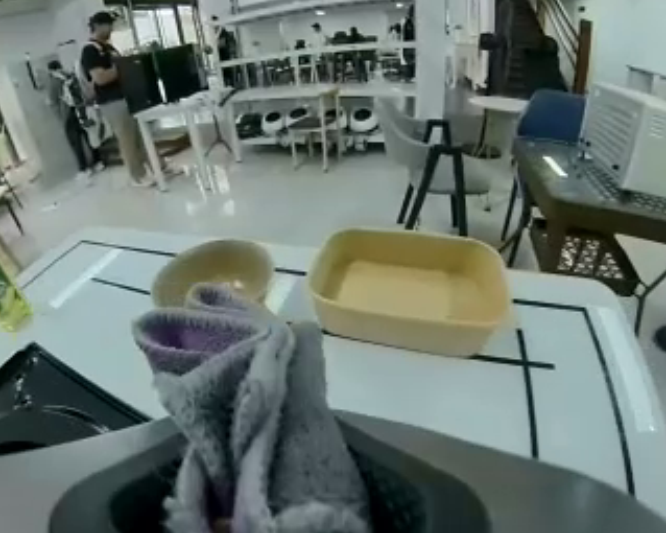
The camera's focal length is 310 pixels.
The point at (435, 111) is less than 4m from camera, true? yes
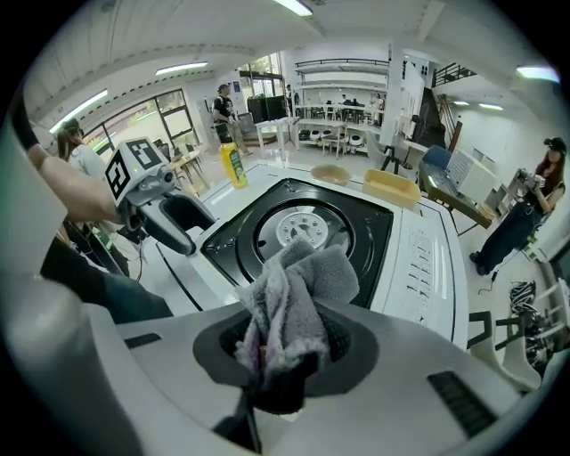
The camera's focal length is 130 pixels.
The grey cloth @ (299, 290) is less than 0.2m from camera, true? yes
